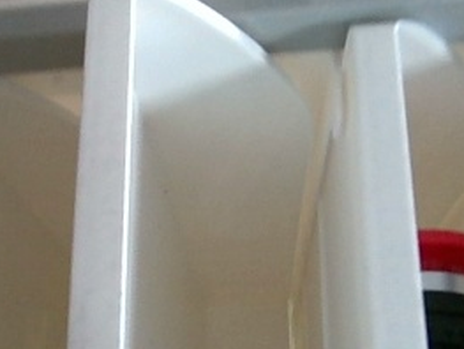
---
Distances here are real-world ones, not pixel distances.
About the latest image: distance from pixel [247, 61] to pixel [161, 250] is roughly 2.7 in
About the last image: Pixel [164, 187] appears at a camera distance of 9.9 in.
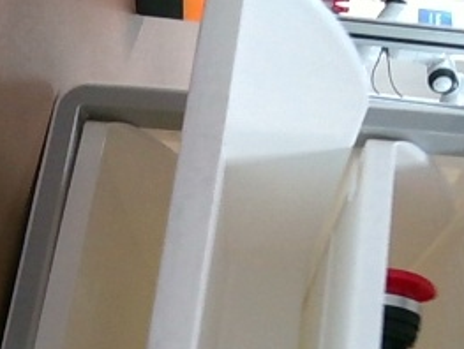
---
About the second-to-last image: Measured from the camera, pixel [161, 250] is 9.1 in away.
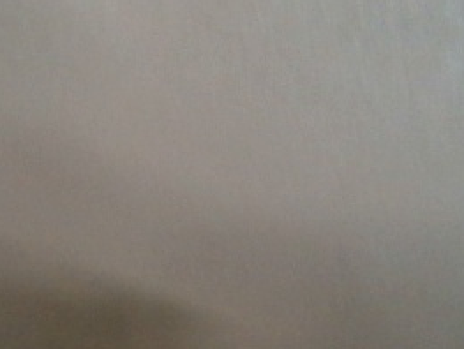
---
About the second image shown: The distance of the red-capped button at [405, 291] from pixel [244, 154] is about 3.7 in.
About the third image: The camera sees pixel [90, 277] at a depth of 7.9 in.
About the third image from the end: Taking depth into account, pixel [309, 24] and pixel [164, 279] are 3.8 in apart.
